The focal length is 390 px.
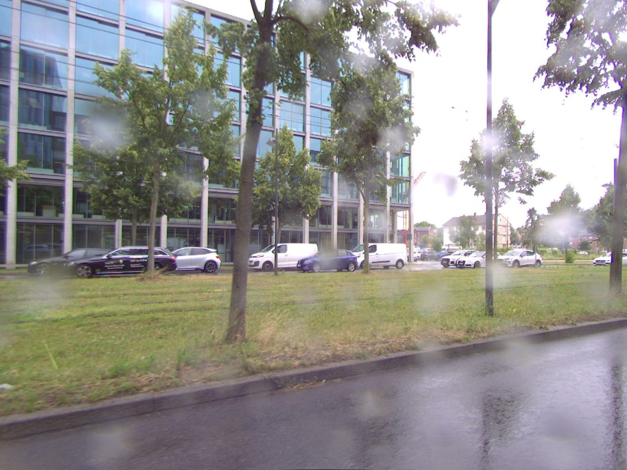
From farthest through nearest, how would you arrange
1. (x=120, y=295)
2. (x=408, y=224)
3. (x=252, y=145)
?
(x=408, y=224), (x=120, y=295), (x=252, y=145)

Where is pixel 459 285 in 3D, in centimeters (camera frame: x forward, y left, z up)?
(1219, -468, -157)

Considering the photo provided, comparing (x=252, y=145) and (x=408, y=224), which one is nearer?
(x=252, y=145)

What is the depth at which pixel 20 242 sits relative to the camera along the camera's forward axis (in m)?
33.8

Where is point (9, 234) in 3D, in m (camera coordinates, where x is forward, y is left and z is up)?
(31.79, 24.13, 0.05)

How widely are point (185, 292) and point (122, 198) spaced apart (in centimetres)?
1737

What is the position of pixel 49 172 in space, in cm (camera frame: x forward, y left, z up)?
(3321, 2194, 497)

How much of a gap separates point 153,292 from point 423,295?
6.89 m

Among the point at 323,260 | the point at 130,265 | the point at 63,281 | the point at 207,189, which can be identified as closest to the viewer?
the point at 63,281

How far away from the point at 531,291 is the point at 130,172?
77.7ft

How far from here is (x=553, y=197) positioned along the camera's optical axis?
163 ft

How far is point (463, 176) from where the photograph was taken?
2408 centimetres

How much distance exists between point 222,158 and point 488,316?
41.3ft

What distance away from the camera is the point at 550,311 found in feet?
23.5

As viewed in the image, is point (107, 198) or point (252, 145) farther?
point (107, 198)

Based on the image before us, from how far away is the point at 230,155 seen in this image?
1590 centimetres

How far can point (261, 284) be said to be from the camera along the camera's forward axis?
12.3 meters

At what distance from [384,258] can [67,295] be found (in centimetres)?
2313

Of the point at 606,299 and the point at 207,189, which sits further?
the point at 207,189

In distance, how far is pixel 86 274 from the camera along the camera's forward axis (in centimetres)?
1486

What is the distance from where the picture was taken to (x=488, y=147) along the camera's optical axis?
7323 mm

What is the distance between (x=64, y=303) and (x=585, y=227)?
65821 millimetres

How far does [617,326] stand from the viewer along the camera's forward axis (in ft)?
22.9
